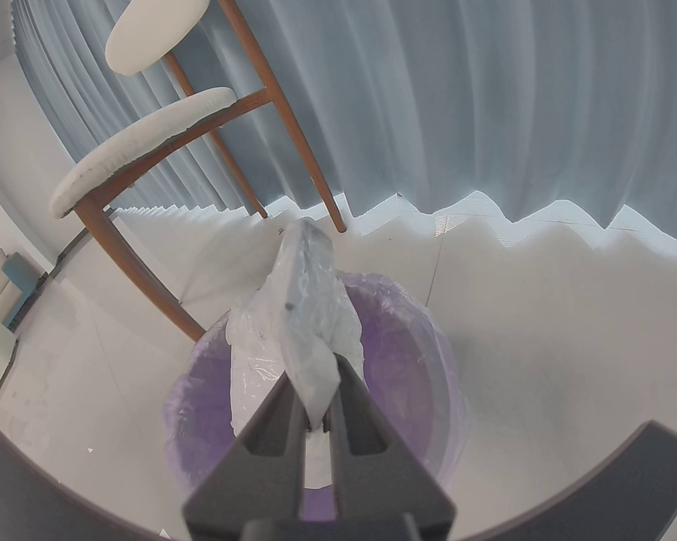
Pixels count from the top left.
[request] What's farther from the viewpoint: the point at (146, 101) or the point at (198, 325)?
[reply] point at (146, 101)
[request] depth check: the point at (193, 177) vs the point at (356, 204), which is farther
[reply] point at (193, 177)
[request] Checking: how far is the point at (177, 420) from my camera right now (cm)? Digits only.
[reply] 17.0
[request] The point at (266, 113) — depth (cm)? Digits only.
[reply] 50.9
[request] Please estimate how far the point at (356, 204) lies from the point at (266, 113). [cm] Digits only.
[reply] 33.6
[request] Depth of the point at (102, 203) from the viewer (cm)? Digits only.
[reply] 21.5
